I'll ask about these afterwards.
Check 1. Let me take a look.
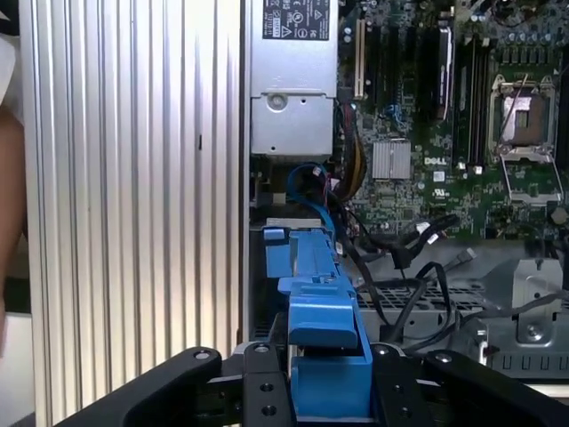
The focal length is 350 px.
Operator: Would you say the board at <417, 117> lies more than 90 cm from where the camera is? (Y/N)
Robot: N.
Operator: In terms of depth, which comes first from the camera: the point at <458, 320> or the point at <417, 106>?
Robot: The point at <458, 320> is in front.
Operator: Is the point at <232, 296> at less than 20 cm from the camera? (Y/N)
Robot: N.
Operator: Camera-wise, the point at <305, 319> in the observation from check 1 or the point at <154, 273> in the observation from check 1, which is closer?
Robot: The point at <305, 319> in the observation from check 1 is closer to the camera.
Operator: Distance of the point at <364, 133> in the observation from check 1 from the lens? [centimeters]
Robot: Estimated at 41.1 cm.
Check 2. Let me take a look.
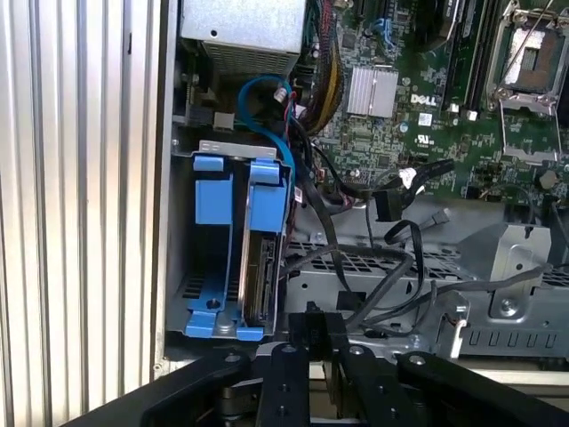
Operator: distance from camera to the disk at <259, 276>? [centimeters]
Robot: Looks like 21.9 cm.
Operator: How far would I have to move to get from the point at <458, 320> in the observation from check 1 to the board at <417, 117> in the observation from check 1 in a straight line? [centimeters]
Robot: That's roughly 23.2 cm.
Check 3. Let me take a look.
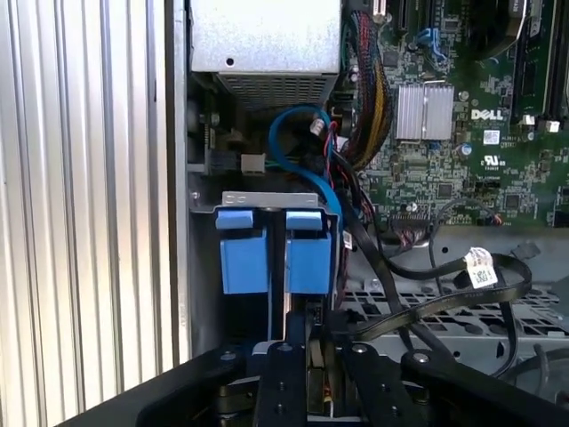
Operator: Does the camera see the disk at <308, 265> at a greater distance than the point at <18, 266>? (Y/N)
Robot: N.
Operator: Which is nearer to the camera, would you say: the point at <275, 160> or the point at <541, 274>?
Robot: The point at <275, 160> sits closer.
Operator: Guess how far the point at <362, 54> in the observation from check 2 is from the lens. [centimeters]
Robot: It's about 32.5 cm away.
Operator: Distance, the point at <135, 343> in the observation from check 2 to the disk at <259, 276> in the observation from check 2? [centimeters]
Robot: Roughly 25.6 cm in a straight line.
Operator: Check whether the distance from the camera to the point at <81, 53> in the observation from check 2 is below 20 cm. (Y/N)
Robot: N.
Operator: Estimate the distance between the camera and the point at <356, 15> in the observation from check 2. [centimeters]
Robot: 31.2 cm or so.
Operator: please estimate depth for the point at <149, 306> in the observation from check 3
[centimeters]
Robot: Its depth is about 33.7 cm.
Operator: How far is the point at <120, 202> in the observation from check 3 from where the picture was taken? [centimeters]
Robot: Depth: 32.5 cm.
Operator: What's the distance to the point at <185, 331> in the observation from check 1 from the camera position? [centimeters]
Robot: Close to 45.6 cm.
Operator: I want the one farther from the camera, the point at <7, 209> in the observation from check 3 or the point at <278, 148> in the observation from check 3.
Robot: The point at <7, 209> in the observation from check 3 lies farther out.
